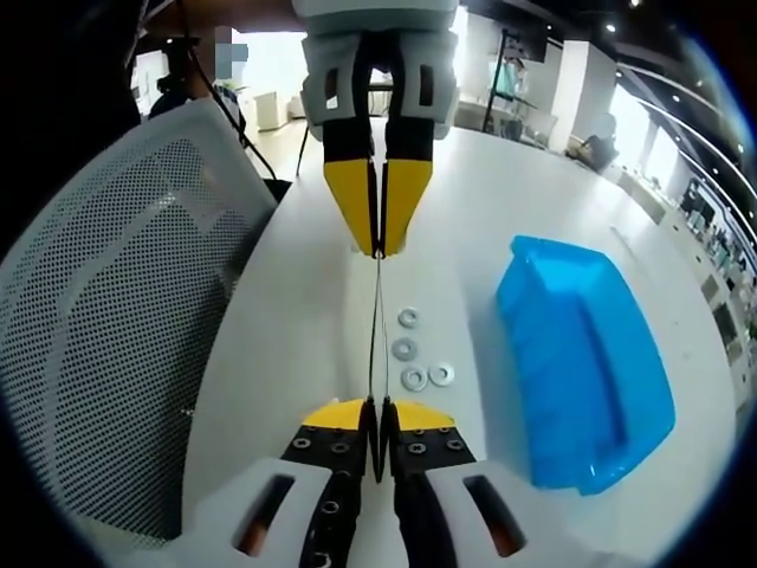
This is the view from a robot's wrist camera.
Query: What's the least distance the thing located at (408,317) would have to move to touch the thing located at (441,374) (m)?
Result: 0.03 metres
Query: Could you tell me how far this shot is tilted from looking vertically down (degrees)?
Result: 42°
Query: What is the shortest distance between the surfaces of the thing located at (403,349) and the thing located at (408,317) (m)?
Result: 0.01 metres
